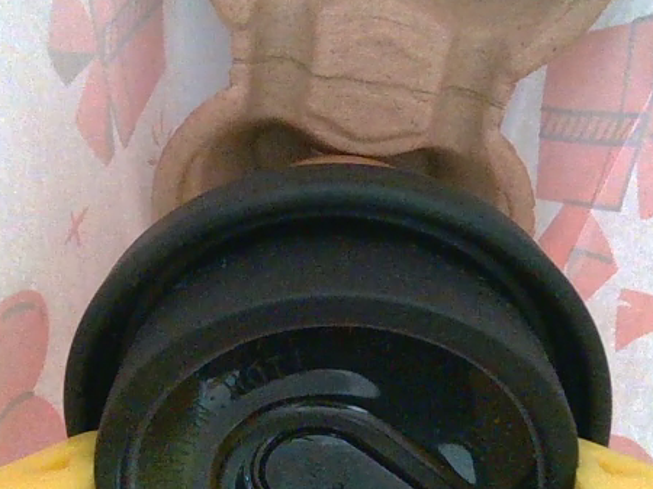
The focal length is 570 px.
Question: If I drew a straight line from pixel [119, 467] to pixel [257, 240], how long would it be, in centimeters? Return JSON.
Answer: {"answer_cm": 3.6}

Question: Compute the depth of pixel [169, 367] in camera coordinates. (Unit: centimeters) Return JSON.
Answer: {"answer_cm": 7.1}

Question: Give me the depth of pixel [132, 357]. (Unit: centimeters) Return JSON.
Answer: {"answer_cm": 7.5}

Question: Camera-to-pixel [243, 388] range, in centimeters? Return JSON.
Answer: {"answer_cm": 7.7}

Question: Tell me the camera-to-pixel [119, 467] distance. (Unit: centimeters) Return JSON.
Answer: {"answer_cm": 7.7}

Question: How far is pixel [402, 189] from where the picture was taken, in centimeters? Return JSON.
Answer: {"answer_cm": 7.9}

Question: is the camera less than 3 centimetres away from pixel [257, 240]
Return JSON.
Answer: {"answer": false}

